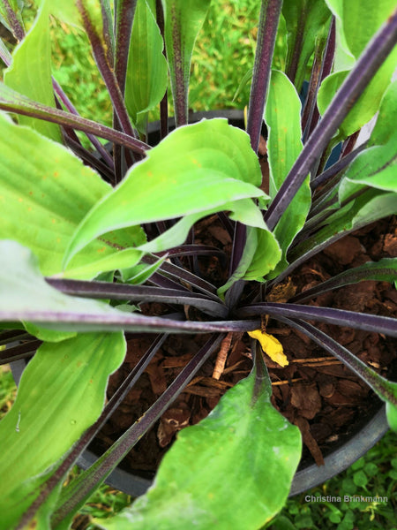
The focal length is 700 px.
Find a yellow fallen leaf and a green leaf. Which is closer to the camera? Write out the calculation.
Yellow fallen leaf: pixel (270, 346), depth ≈ 47.1 cm
Green leaf: pixel (222, 467), depth ≈ 36.9 cm
Depths: 36.9 < 47.1
Answer: green leaf
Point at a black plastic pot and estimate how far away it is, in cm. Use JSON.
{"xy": [304, 470], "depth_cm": 49.4}
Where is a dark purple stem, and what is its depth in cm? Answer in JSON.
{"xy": [133, 434], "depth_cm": 42.5}
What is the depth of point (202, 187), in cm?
34.6
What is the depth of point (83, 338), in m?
0.418
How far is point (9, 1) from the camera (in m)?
0.453
